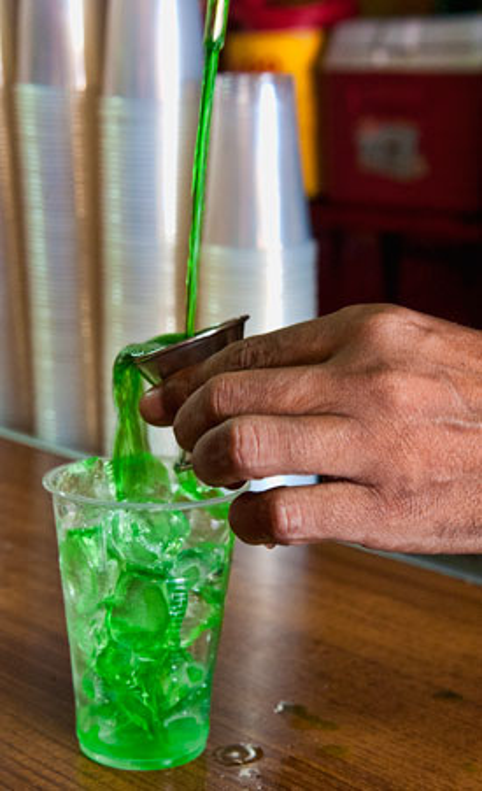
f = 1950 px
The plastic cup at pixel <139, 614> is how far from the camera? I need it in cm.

80.2

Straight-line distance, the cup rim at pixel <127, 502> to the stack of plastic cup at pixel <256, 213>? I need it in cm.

47.2

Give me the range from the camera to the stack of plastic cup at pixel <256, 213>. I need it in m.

1.226

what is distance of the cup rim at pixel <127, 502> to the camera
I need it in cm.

78.4

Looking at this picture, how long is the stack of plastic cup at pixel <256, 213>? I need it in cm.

25.9

